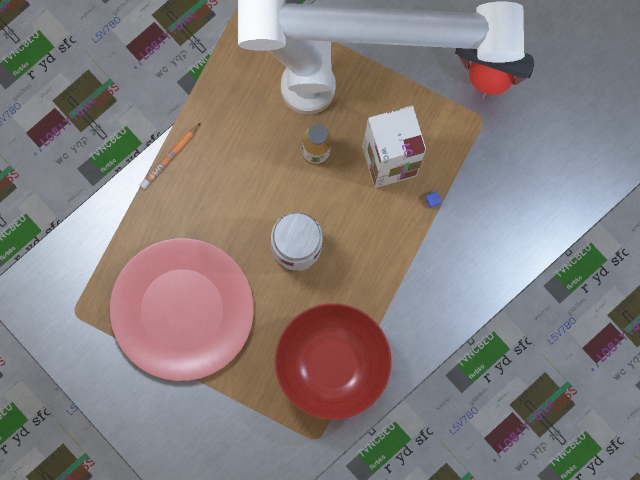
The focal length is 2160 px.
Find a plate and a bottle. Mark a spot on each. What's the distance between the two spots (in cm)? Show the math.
Plate: at (181, 309), depth ≈ 343.2 cm
Bottle: at (316, 145), depth ≈ 336.1 cm
Difference in the image plane ≈ 33.5 cm
Depth difference = 343.2 - 336.1 = 7.1 cm
Total distance = √(difference in the image plane² + depth difference²) = √(33.5² + 7.1²) = 34.2 cm
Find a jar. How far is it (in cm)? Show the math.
Pixel: (296, 241)
Edges: (271, 241), (321, 241)
Apparent size = 321 - 271 = 50 px
True size ≈ 7.7 cm
Depth = focal length × true size / apparent size = 2160 × 7.7 / 50 = 332.6 cm
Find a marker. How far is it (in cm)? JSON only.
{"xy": [168, 157], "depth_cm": 346.3}
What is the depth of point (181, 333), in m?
3.426
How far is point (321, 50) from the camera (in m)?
3.318
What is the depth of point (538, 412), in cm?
408.0
